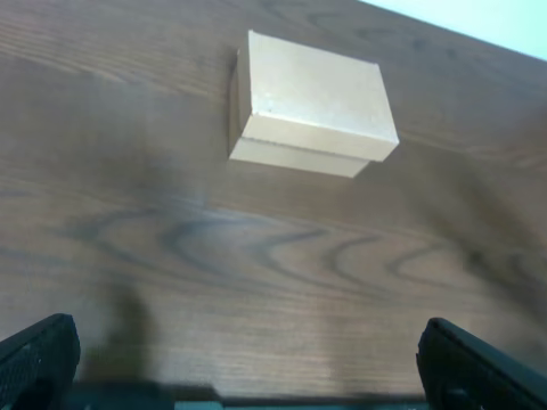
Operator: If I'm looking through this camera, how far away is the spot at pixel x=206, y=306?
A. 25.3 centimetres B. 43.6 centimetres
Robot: B
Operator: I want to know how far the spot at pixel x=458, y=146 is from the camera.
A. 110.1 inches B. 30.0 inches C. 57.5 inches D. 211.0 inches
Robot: B
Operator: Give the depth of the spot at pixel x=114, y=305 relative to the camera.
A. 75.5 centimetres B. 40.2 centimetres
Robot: B
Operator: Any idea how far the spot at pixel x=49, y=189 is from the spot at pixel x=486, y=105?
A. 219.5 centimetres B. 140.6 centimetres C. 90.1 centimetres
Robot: C
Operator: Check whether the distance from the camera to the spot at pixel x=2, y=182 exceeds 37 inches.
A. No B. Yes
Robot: A
